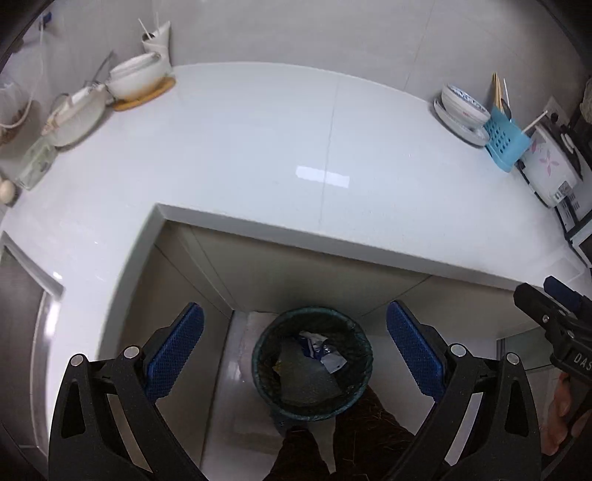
dist the point at (326, 161) to the point at (262, 325)? Use cm. Reply in plain English. Answer: That's roughly 63.5 cm.
how far away is the point at (312, 156) from the point at (138, 178)
Use cm. Reply in plain English. Answer: Looks like 26.5 cm.
Is it the point at (338, 326) or the point at (262, 325) that's farther from the camera? Reply in plain English. Answer: the point at (262, 325)
Please give distance of the point at (338, 326) from the point at (200, 352). Use cm. Reply in plain English. Answer: My estimate is 41.9 cm.
Less than 30 cm from the camera: is that where the point at (200, 352) is? Answer: No
what is distance of the point at (311, 187) to the camera
Use cm. Reply in plain English. Answer: Roughly 28.3 cm from the viewpoint.
Is the point at (138, 178) more distant from the camera than 50 cm? Answer: No
